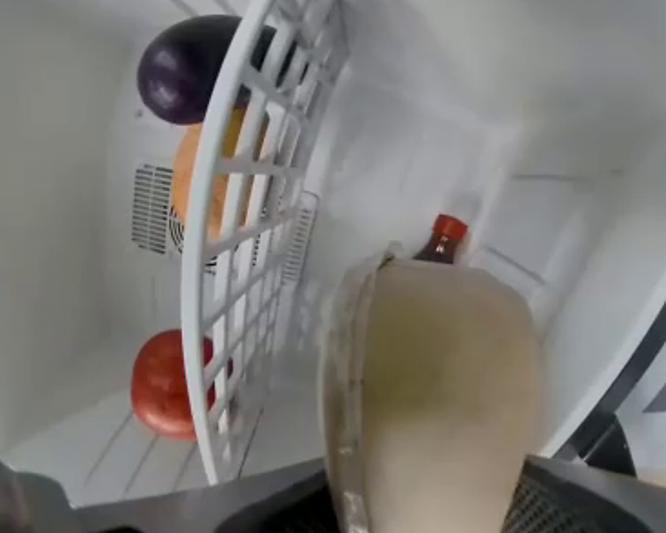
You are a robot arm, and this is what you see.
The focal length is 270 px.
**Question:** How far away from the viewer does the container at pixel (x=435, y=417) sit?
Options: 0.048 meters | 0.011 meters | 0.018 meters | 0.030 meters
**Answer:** 0.048 meters

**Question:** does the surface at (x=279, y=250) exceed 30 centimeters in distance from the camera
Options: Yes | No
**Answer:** No

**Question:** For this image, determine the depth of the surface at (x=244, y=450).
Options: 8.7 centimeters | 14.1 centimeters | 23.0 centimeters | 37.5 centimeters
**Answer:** 23.0 centimeters

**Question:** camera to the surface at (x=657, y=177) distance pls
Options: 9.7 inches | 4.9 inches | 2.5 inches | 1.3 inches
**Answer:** 2.5 inches

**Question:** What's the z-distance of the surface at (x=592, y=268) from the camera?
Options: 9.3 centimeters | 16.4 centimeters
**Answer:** 9.3 centimeters

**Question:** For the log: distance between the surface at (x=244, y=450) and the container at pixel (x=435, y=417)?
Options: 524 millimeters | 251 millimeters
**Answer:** 251 millimeters

